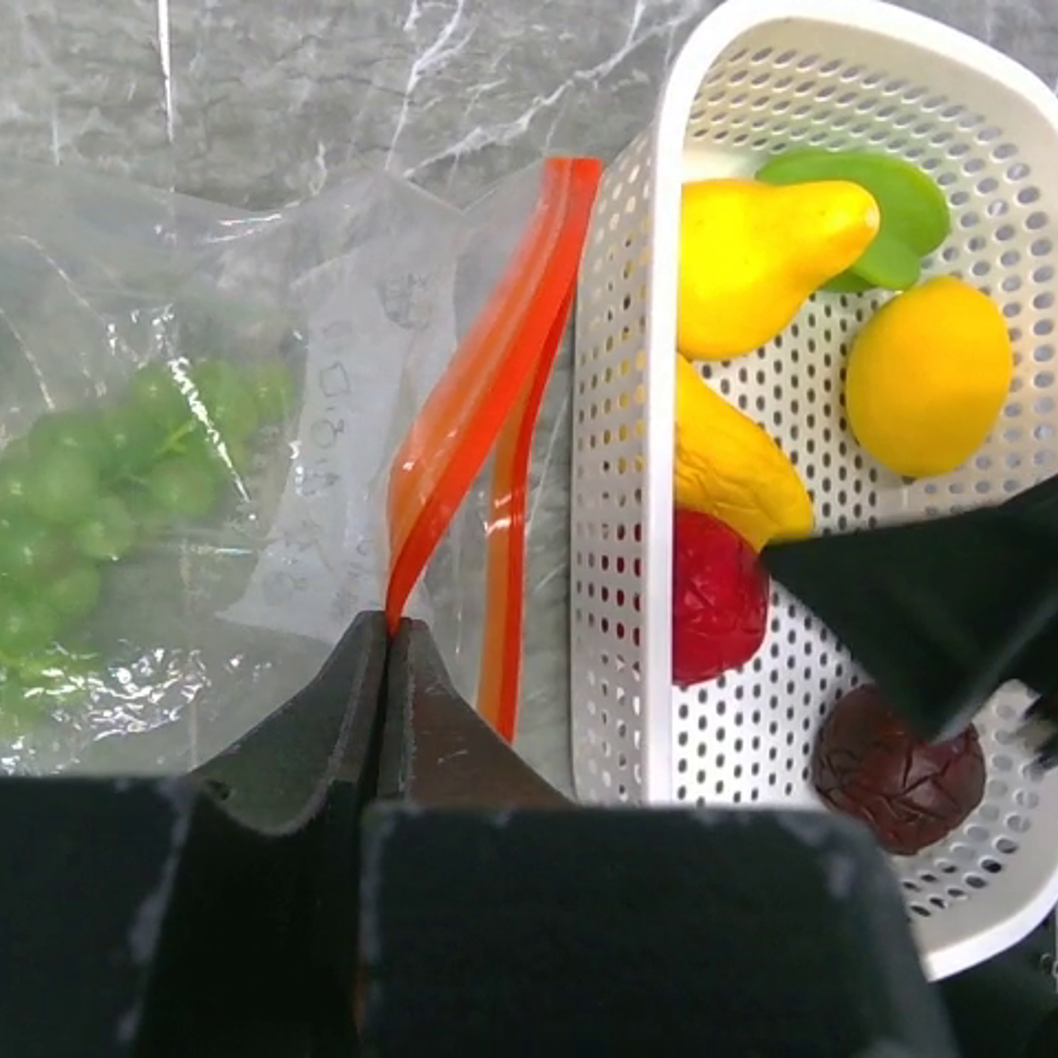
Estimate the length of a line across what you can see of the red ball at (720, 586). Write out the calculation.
True span ≈ 5.5 cm
Edges: (720, 523), (720, 673)
Apparent span = 673 - 523 = 150 px
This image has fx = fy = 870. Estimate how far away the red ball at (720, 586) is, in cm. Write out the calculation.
Distance = focal length * true span / apparent span = 870 * 5.5 / 150 = 31.9 cm
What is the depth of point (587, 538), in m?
0.317
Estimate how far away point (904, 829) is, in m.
0.363
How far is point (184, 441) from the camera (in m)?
0.292
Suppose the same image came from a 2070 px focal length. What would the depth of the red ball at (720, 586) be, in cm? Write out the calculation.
Distance = focal length * true span / apparent span = 2070 * 5.5 / 150 = 75.9 cm
